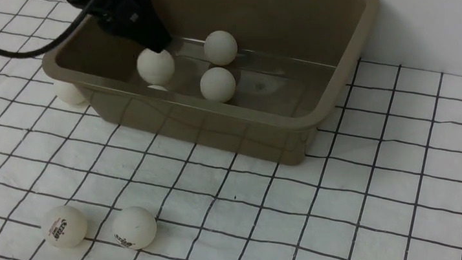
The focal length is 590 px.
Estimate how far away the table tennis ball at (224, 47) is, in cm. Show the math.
Real span: about 3.9 cm
Endpoints: (204, 47), (237, 47)
Span in pixels = 237 - 204 = 33 px
Distance = focal length * real span / span in pixels = 590 * 3.9 / 33 = 69.7 cm
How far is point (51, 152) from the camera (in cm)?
64.2
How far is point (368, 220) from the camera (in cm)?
55.3
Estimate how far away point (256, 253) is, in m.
0.537
